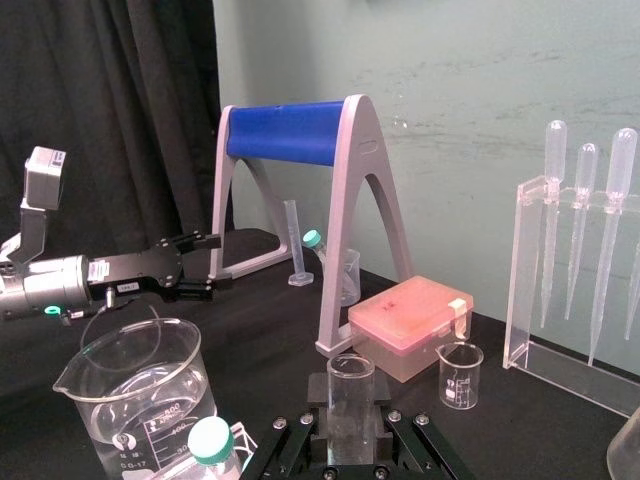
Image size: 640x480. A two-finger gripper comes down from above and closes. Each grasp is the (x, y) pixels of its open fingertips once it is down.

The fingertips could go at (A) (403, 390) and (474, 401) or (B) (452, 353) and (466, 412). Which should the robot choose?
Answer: B

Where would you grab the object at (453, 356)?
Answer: [[425, 375], [494, 384]]

